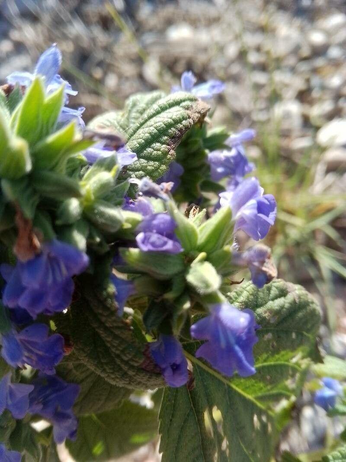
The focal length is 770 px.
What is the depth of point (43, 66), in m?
0.165
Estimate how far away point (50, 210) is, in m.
0.145
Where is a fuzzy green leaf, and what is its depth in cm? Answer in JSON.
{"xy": [105, 337], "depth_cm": 15.3}
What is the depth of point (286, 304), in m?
0.193
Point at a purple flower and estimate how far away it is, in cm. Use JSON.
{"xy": [50, 82], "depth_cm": 16.7}
